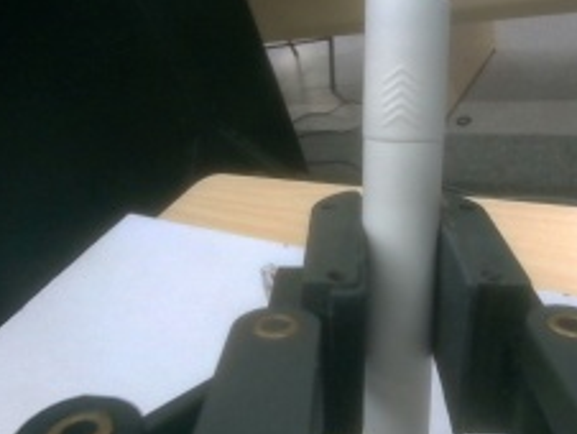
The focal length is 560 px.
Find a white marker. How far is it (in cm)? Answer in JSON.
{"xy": [407, 26], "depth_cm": 7.9}
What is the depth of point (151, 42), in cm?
129.6
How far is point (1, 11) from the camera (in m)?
1.08
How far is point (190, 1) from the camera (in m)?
1.25
